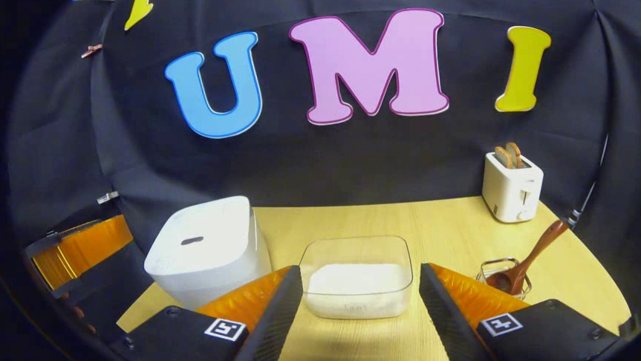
How far is the white rice cooker located at [208, 249] to the white toaster located at [512, 186]?
Answer:
Approx. 683mm
What depth would a depth sensor at the camera report for the white toaster located at [512, 186]?
Answer:
Approx. 456mm
distance camera pixel [340, 191]
Answer:
Approx. 755mm
Depth reading at the wooden spoon located at [527, 259]?
Answer:
Approx. 238mm
Work out how far pixel [254, 131] is from the camera's viewpoint.
Answer:
Approx. 637mm
Which is farther from the spot the photo was taken from, the white rice cooker located at [208, 249] or pixel [281, 158]?
Answer:
Pixel [281, 158]
